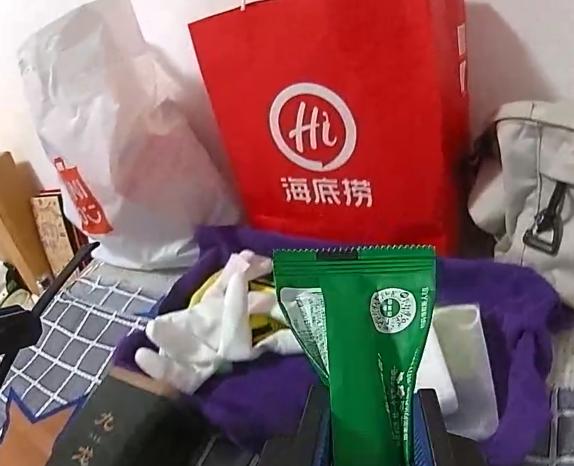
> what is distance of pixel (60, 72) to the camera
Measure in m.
0.379 metres
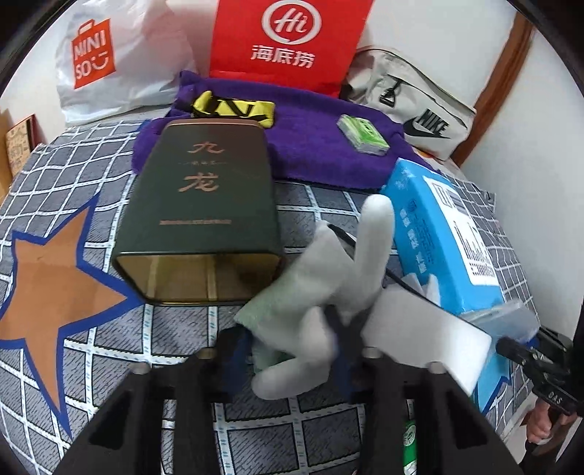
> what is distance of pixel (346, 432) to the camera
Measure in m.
0.103 metres
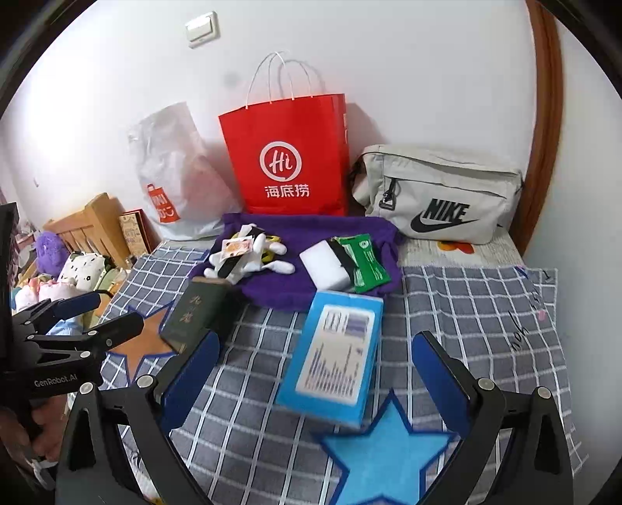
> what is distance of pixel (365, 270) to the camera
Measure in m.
0.356 metres
